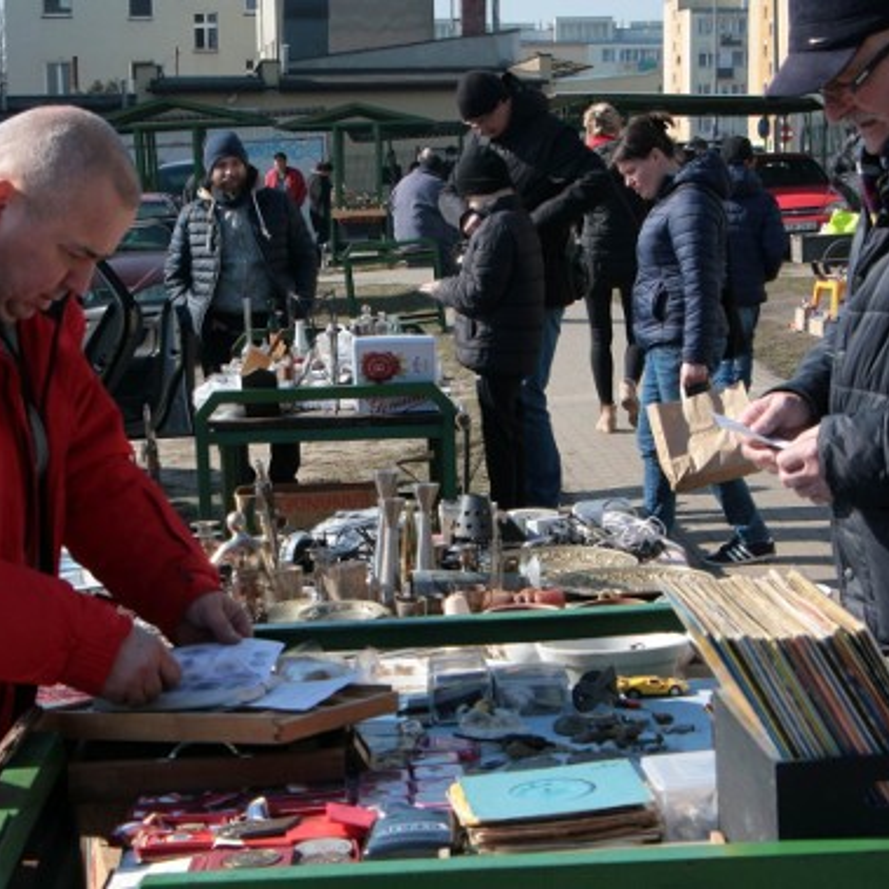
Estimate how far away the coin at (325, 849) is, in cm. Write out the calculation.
Endpoints: (294, 851), (356, 849)
Real size: about 8.0 cm
Size in the image = sqrt((356 - 294)^2 + (851 - 849)^2) = 62 px
Focal length: about 1800 px
Depth = focal length * real size / size in the image = 1800 * 8.0 / 62 = 232.3 cm
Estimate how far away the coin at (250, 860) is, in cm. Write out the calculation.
Endpoints: (226, 859), (283, 856)
Real size: about 7.4 cm
Size in the image = sqrt((283 - 226)^2 + (859 - 856)^2) = 57 px
Depth = focal length * real size / size in the image = 1800 * 7.4 / 57 = 233.7 cm
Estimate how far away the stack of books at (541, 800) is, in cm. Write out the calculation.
Endpoints: (454, 814), (655, 799)
Real size: about 26.2 cm
Size in the image = sqrt((655 - 454)^2 + (814 - 799)^2) = 202 px
Depth = focal length * real size / size in the image = 1800 * 26.2 / 202 = 233.5 cm
